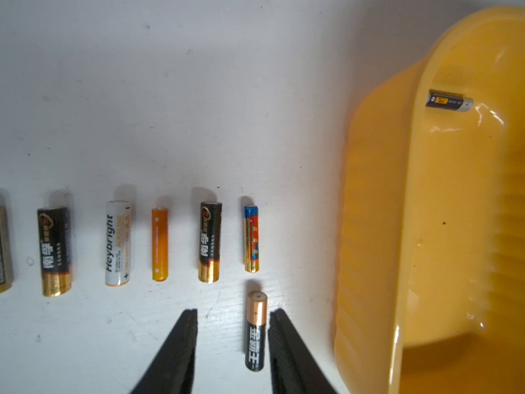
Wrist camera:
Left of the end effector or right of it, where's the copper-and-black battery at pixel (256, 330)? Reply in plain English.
The lateral correction needed for the copper-and-black battery at pixel (256, 330) is to the right.
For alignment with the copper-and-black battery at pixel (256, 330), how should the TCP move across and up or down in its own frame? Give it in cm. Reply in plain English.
To center the copper-and-black battery at pixel (256, 330) on the tool axis, the gripper moves 1.4 centimeters to the right and 5.8 centimeters down.
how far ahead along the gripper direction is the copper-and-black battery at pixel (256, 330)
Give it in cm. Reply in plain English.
The axial distance from the jaws to the copper-and-black battery at pixel (256, 330) is 3.3 centimeters.
